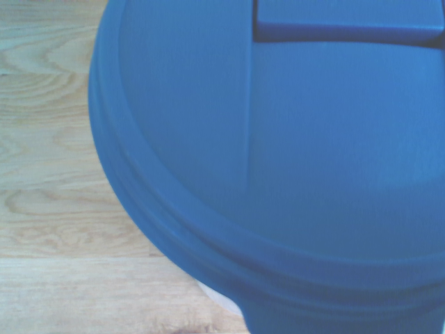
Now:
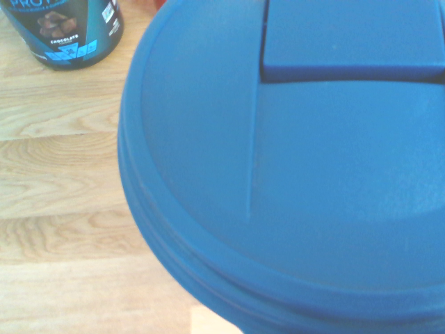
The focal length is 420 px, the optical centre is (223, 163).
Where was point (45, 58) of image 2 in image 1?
out of view
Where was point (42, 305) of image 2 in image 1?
out of view
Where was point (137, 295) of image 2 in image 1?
[68, 315]
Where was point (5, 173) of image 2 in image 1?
out of view
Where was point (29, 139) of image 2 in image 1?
out of view
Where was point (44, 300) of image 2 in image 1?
out of view
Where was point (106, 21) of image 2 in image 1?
out of view
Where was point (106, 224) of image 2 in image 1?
[31, 209]
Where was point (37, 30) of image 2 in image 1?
out of view
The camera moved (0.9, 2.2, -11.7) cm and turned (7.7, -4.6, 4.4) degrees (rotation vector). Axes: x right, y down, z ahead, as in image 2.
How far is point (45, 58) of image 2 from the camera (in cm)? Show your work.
Match in image 1: out of view, so can't triangulate
Depth ≈ 51.3 cm
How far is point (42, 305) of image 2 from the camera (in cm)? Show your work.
Match in image 1: out of view, so can't triangulate
Depth ≈ 38.8 cm
